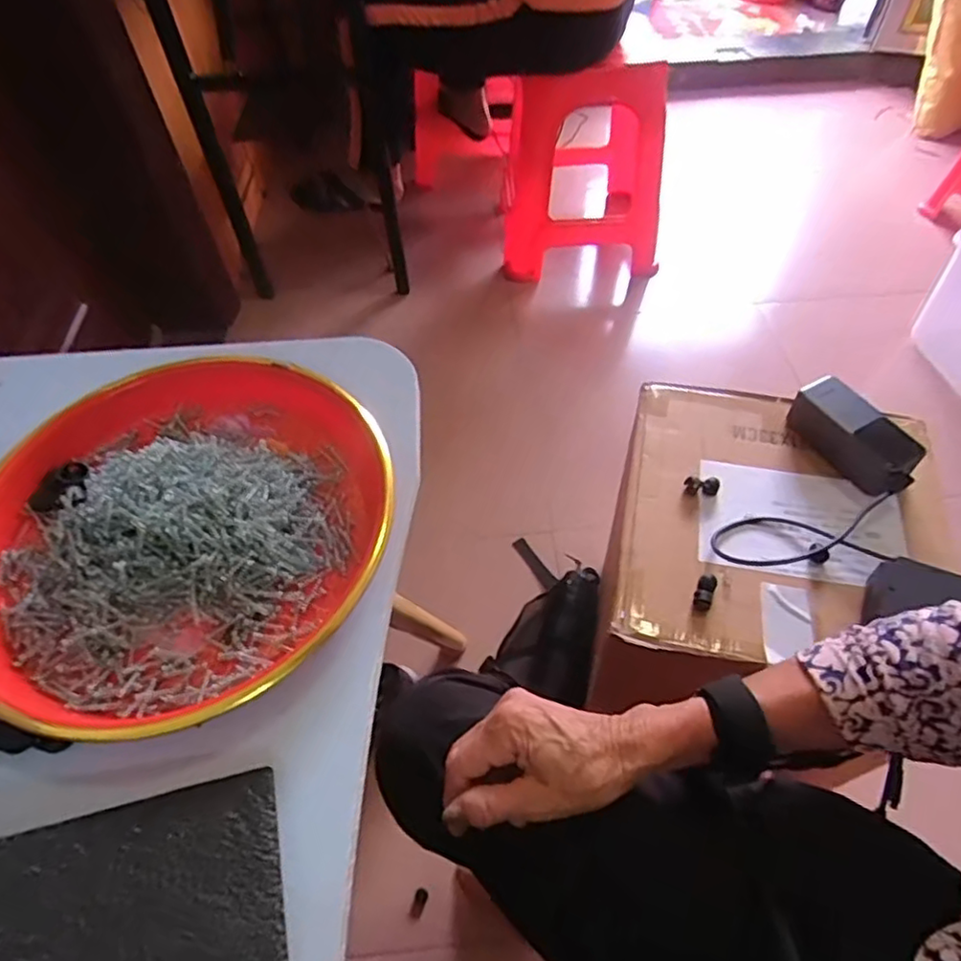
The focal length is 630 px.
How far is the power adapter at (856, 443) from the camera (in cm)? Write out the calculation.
Edges: (798, 391), (912, 482)
Physical size: about 15.5 cm
Apparent size = sqrt((912 - 798)^2 + (482 - 391)^2) = 146 px
Distance = focal length * physical size / apparent size = 630 * 15.5 / 146 = 66.9 cm
